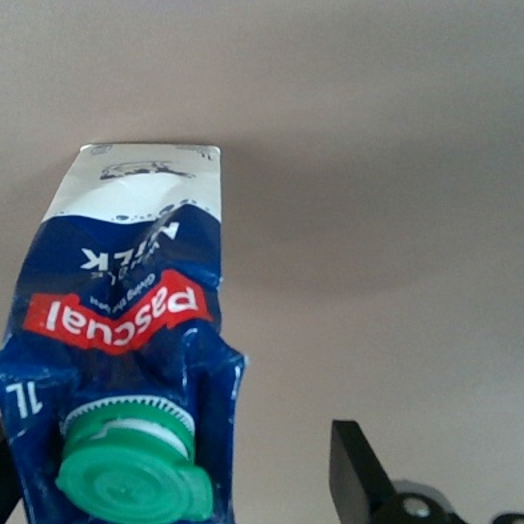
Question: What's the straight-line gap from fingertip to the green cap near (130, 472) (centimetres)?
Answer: 5.6

